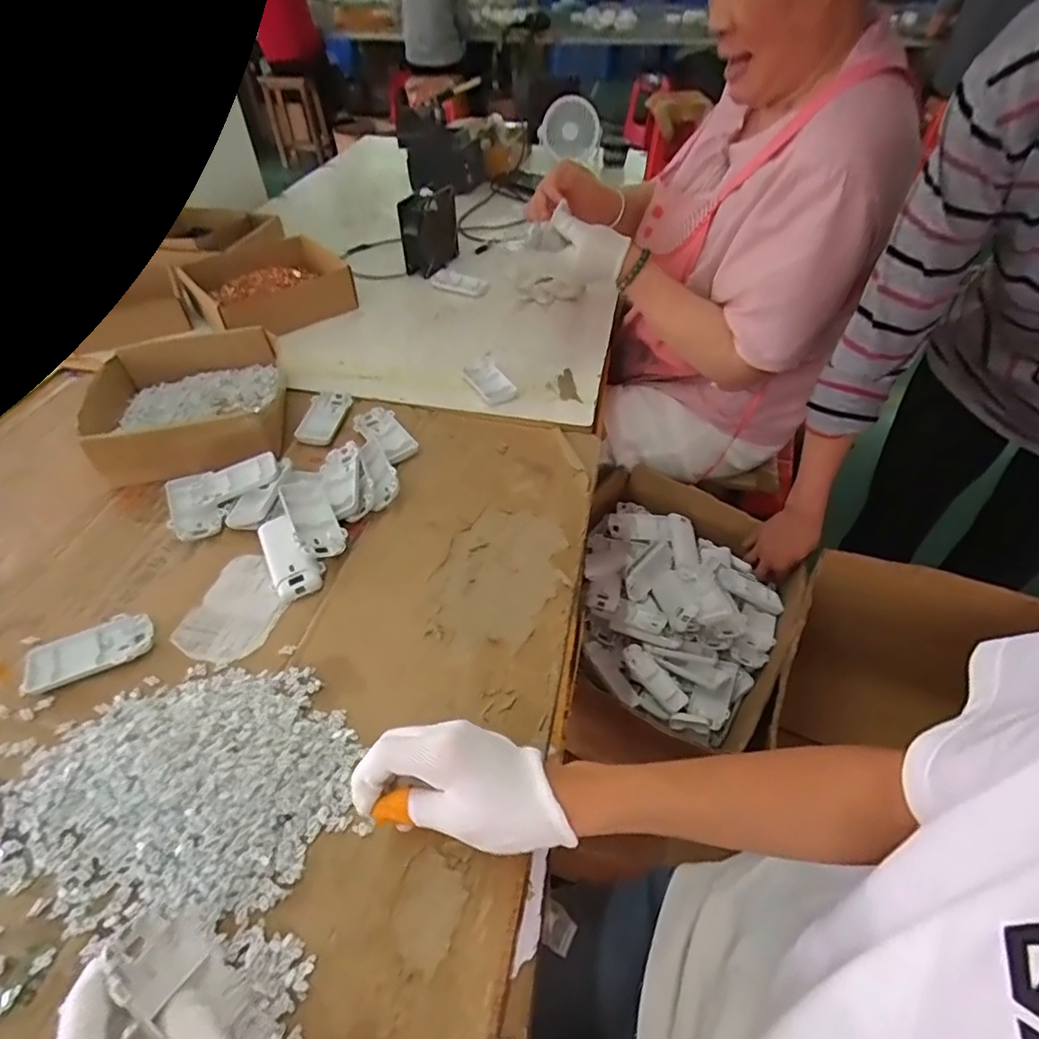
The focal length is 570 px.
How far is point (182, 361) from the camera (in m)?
0.673
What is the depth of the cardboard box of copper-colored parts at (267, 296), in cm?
89.2
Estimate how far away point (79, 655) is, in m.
0.491
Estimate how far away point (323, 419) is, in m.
0.725
